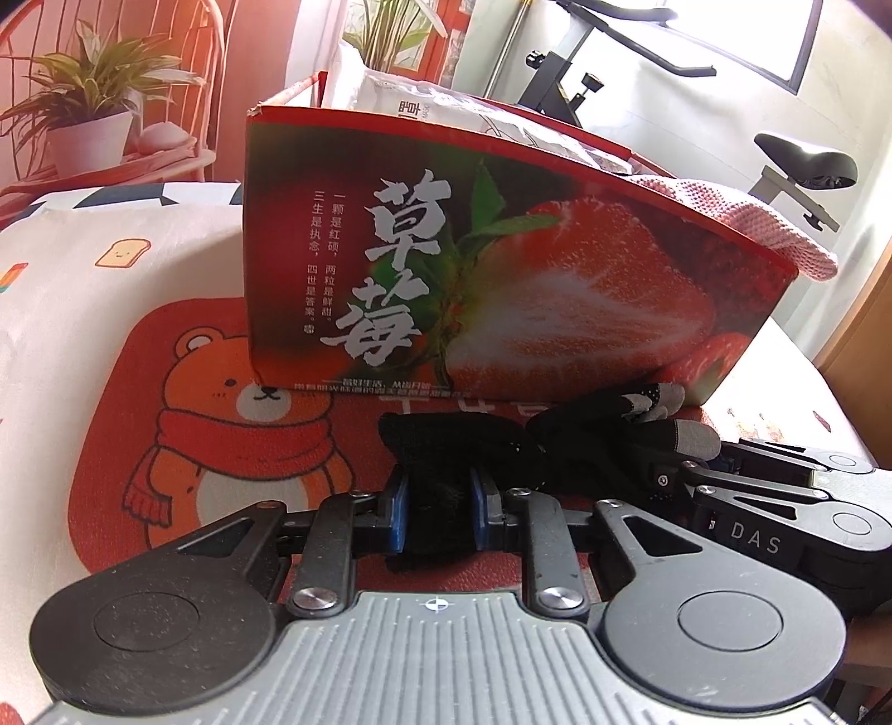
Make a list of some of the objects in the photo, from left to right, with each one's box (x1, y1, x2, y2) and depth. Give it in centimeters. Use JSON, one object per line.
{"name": "red strawberry cardboard box", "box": [244, 74, 797, 404], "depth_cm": 15.0}
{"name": "white plastic bag", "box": [322, 42, 632, 174], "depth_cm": 24.4}
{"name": "green potted plant", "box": [343, 0, 447, 72], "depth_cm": 56.0}
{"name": "pink cloth", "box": [627, 175, 838, 281], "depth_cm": 17.6}

